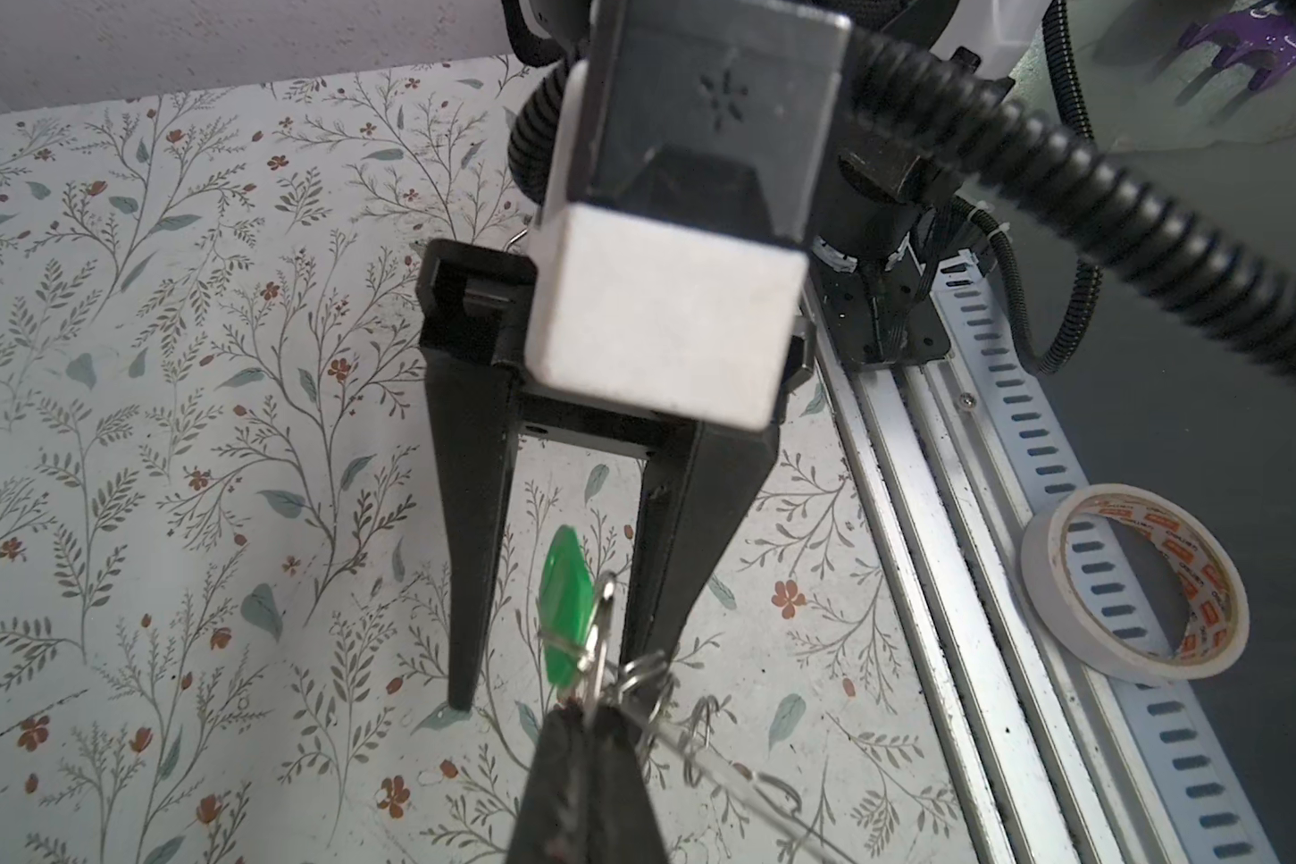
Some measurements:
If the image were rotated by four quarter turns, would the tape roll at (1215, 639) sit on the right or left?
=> Right.
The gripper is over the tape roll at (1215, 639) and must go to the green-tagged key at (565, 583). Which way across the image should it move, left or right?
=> Left.
